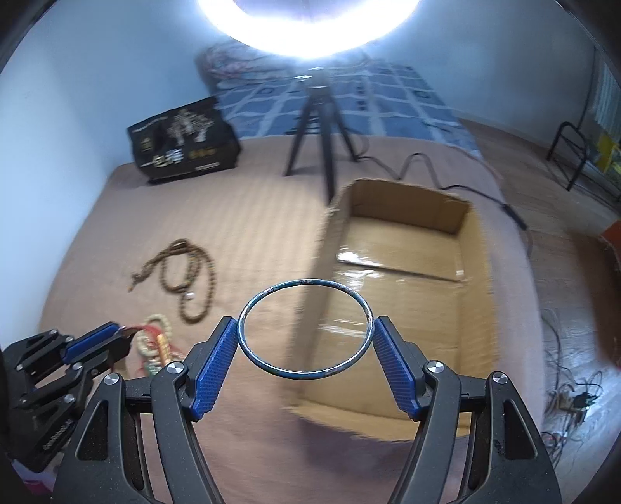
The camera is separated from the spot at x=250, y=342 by 24.7 cm.
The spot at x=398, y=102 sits 59.3 cm from the camera.
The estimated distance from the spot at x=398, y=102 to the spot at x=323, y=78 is 51.8 cm.
